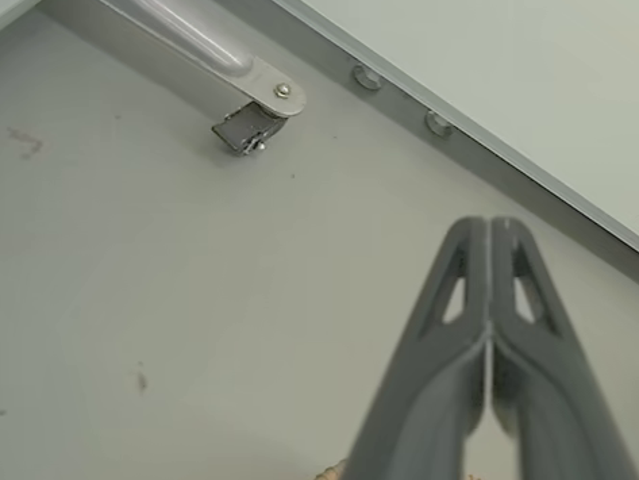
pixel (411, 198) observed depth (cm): 71.2
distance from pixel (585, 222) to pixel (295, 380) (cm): 47.5
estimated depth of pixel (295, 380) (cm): 55.8
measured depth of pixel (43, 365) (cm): 49.3
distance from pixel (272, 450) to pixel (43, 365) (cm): 16.8
